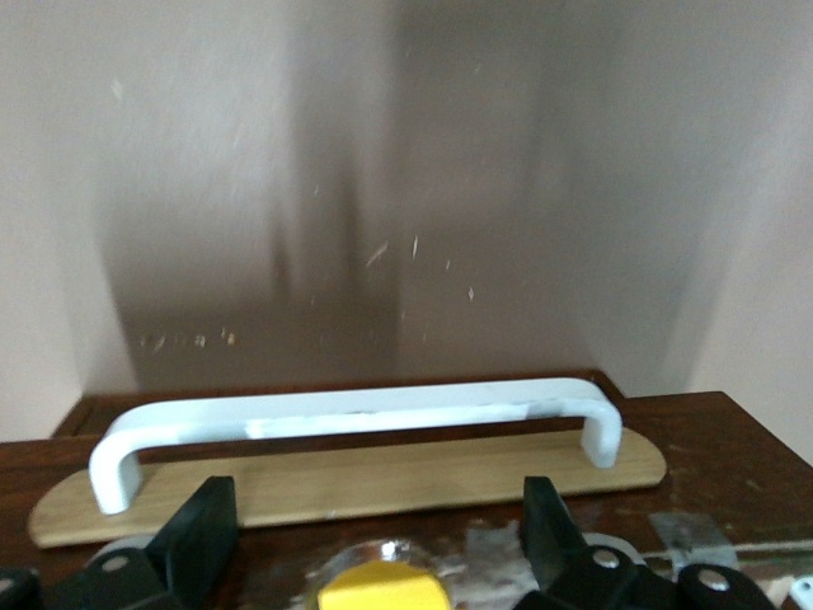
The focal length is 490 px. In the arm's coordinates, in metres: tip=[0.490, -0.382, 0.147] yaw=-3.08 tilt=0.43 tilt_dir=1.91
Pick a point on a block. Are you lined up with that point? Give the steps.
Block: at (379, 591)
Going straight down, the gripper lands at: (379, 496)
Gap right in the image ≈ -0.003 m
Gap up in the image ≈ 0.008 m, after correcting for the viewing angle (in raw pixels, the point is below the landing spot)
Image right, in the arm's axes = (cos(yaw), sin(yaw)) = (cos(-3.08), sin(-3.08)) = (-0.998, -0.062)
Image up, in the arm's axes = (-sin(yaw), cos(yaw)) = (0.062, -0.998)
Move = gap right × image right + gap up × image up = -0.003 × (-0.998, -0.062) + 0.008 × (0.062, -0.998) = (0.003, -0.008) m
New position = tip + move = (0.490, -0.382) + (0.003, -0.008) = (0.493, -0.390) m
Distance to move = √(0.003² + (-0.008)²) = 0.009 m
Lined up (within 0.02 m)? 0.009 < 0.02, so yes
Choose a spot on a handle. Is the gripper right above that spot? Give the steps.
Handle: at (357, 412)
Going straight down, the gripper lands at: (379, 496)
Gap right in the image ≈ -0.005 m
Gap up in the image ≈ 0.037 m
Image right, in the arm's axes = (cos(yaw), sin(yaw)) = (cos(-3.08), sin(-3.08)) = (-0.998, -0.062)
Image up, in the arm's axes = (-sin(yaw), cos(yaw)) = (0.062, -0.998)
Move = gap right × image right + gap up × image up = -0.005 × (-0.998, -0.062) + 0.037 × (0.062, -0.998) = (0.007, -0.037) m
New position = tip + move = (0.490, -0.382) + (0.007, -0.037) = (0.497, -0.419) m
Distance to move = √(0.007² + (-0.037)²) = 0.038 m
Lined up (within 0.02 m)? 0.038 ≥ 0.02, so no
